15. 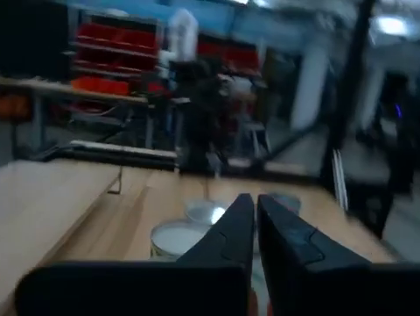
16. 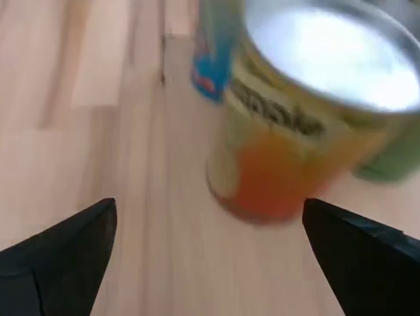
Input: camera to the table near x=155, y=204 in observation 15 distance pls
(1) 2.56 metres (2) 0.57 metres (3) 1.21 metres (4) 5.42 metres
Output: (2)
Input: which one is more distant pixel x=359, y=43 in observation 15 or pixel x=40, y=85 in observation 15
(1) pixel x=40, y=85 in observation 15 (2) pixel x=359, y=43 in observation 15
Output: (1)
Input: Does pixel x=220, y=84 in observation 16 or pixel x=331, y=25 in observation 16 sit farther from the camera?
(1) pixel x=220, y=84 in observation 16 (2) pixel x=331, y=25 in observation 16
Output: (1)
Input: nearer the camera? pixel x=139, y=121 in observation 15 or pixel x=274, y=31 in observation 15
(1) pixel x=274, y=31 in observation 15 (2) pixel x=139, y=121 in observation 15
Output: (2)
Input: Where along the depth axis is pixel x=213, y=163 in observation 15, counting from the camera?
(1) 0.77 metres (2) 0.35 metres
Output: (1)
